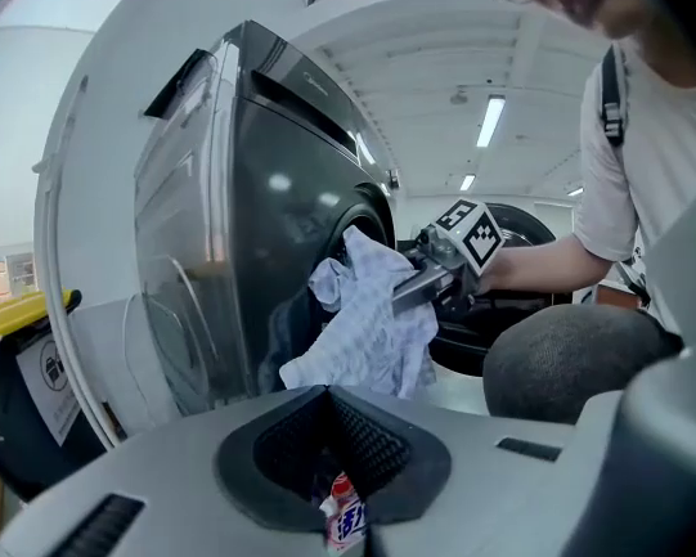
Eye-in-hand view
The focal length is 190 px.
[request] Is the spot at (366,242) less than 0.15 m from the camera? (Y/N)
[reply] N.
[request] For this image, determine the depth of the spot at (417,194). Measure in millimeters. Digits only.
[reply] 5457
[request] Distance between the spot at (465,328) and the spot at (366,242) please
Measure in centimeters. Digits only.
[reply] 38.2
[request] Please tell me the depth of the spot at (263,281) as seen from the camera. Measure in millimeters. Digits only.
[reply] 149
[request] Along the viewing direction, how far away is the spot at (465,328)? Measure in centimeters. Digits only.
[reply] 45.2
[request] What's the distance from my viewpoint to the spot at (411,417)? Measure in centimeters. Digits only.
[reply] 6.4
